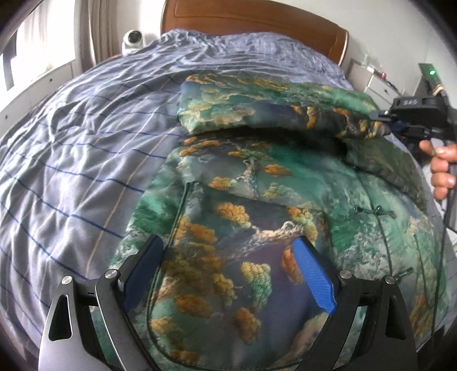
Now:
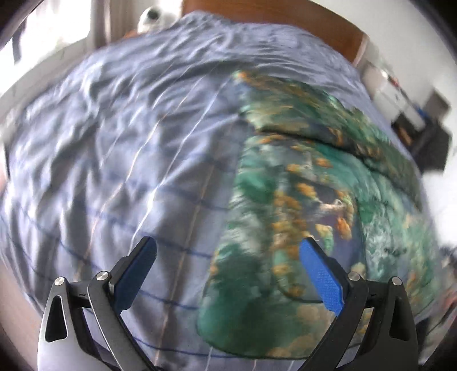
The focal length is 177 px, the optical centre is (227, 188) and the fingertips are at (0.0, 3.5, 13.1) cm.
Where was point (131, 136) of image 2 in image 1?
[68, 163]
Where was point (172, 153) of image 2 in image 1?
[91, 180]
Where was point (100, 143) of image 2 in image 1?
[46, 172]
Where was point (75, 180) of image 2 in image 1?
[24, 208]
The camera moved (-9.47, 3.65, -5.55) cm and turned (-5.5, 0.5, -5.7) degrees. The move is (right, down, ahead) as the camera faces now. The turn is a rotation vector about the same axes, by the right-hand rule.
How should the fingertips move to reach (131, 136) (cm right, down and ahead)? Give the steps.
In image 1: (68, 163)
Lens distortion: too large to triangulate
Depth by eye ≈ 19.4 cm
Right of the camera ≈ -12.3 cm
Down from the camera ≈ -6.7 cm
Offset = (right, down, depth) − fingertips = (-12.3, -6.7, 19.4) − (0.0, 3.5, 13.1) = (-12.3, -10.2, 6.3) cm
Between the fingers? no
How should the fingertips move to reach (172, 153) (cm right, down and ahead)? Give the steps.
In image 1: (91, 180)
Lens distortion: too large to triangulate
Depth by eye ≈ 18.5 cm
Right of the camera ≈ -6.0 cm
Down from the camera ≈ -3.8 cm
Offset = (right, down, depth) − fingertips = (-6.0, -3.8, 18.5) − (0.0, 3.5, 13.1) = (-6.0, -7.3, 5.4) cm
Between the fingers? no
